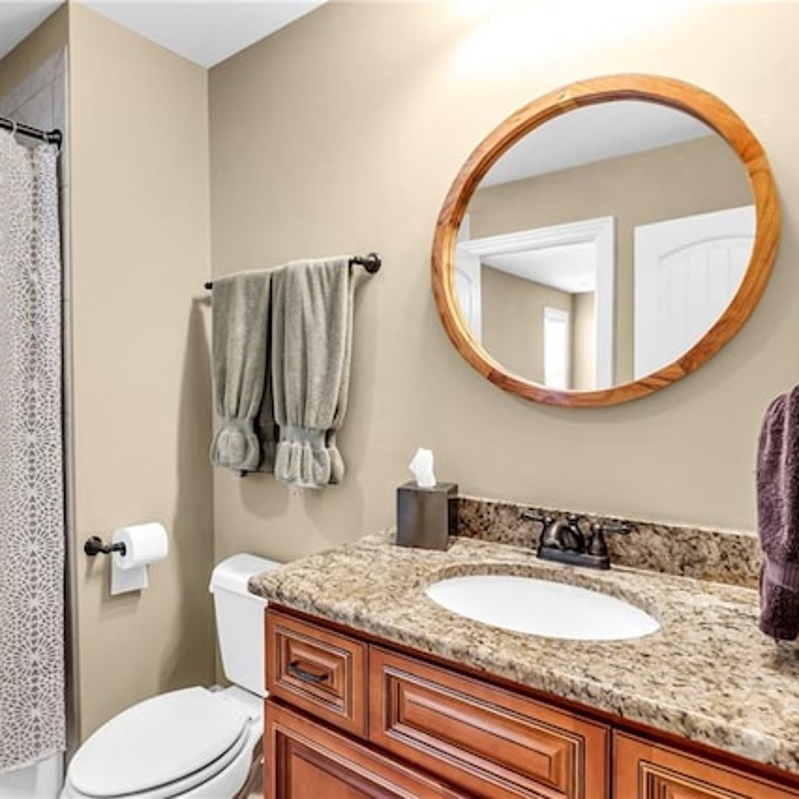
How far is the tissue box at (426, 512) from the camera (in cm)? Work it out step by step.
Endpoints: (439, 482), (439, 550)
Physical size ≈ 15.9 cm
Size in pixels = 550 - 482 = 68 px
Focal length ≈ 590 px
Distance from the camera = focal length × physical size / size in pixels = 590 × 15.9 / 68 = 138.0 cm
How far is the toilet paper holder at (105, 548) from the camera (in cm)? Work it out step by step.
Endpoints: (83, 546), (126, 546)
Physical size ≈ 13.0 cm
Size in pixels = 126 - 83 = 43 px
Distance from the camera = focal length × physical size / size in pixels = 590 × 13.0 / 43 = 178.4 cm
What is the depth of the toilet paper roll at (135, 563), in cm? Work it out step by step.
Endpoints: (139, 524), (139, 591)
Physical size ≈ 20.5 cm
Size in pixels = 591 - 524 = 67 px
Distance from the camera = focal length × physical size / size in pixels = 590 × 20.5 / 67 = 180.5 cm
